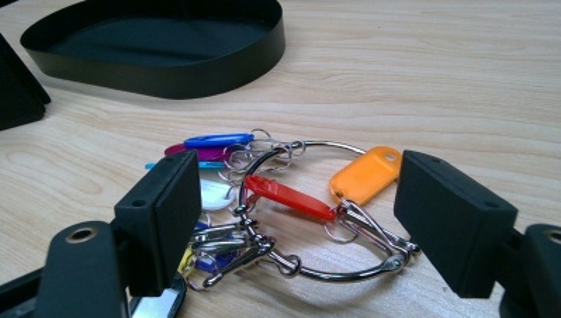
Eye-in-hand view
measured distance the surface at <416, 256> to the surface at <405, 26> = 0.238 m
depth of the surface at <308, 121> = 0.210 m
depth of the surface at <468, 152> = 0.176 m
the surface at <405, 26> observed depth = 0.293 m
the surface at <86, 11> distance to camera = 0.381 m
the surface at <71, 87> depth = 0.282 m
